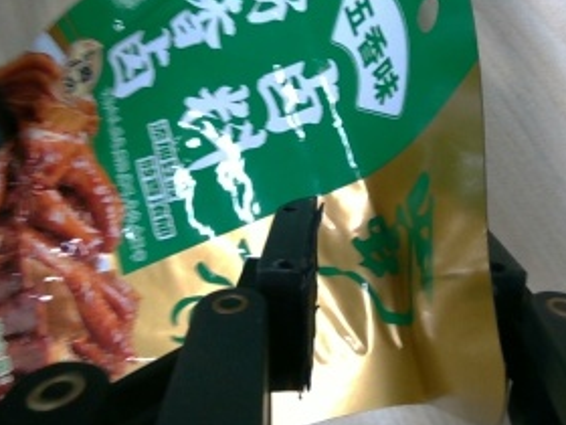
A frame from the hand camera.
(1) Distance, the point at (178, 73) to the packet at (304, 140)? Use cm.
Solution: It comes to 4.8 centimeters.
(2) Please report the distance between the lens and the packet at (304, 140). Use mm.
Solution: Roughly 124 millimeters.
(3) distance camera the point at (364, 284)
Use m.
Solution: 0.115 meters or so.
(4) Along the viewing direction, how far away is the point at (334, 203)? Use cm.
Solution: Approximately 12.0 centimeters.
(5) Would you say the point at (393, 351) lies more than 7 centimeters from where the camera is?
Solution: Yes.
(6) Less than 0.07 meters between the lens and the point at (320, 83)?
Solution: No.
